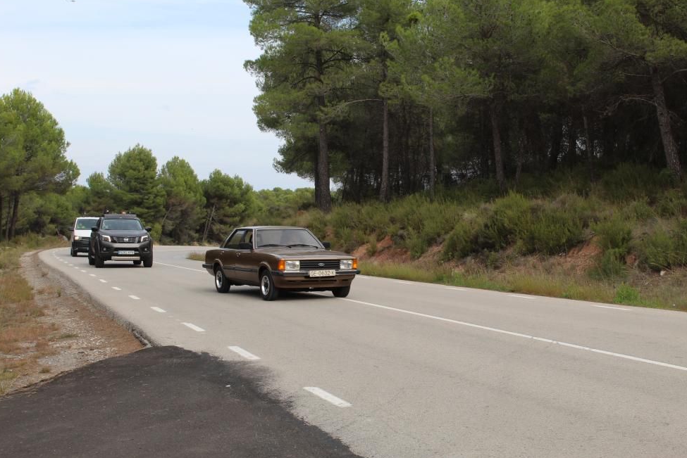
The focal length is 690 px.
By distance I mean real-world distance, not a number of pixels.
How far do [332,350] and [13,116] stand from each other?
194 feet

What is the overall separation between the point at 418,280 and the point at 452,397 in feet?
50.1

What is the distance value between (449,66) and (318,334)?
66.4ft

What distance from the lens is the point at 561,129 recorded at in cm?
3481

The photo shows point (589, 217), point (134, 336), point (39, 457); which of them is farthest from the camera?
point (589, 217)

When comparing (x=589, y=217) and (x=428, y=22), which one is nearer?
(x=589, y=217)

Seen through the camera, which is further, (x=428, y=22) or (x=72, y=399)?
(x=428, y=22)

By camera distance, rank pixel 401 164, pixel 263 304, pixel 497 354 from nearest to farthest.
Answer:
pixel 497 354
pixel 263 304
pixel 401 164

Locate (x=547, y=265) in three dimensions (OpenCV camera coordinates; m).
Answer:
(6.07, 1.09, 20.49)

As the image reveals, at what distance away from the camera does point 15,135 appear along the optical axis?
52.8 meters

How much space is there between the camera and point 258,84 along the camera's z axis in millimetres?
42433

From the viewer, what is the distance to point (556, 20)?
27726mm

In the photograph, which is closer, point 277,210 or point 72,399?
point 72,399

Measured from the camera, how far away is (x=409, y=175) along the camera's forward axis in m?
41.6

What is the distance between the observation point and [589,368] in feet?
24.7

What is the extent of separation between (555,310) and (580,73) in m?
15.7

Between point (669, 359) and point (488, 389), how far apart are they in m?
2.78

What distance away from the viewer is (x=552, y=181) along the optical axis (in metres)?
28.7

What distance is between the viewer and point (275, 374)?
7.25 meters

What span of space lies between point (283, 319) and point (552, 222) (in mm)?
13327

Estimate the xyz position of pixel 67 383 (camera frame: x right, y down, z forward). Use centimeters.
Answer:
(-284, 159, 712)

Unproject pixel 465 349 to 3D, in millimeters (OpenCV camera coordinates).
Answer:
(1553, 1535, 8788)

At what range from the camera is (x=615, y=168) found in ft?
93.4
